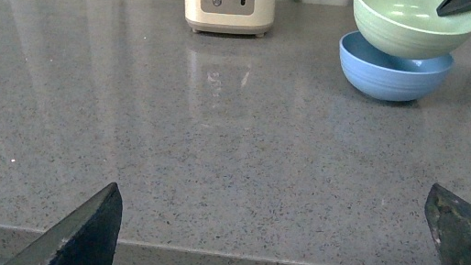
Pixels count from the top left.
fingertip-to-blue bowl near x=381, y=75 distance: 34.2 centimetres
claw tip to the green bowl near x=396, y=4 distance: 44.6 centimetres
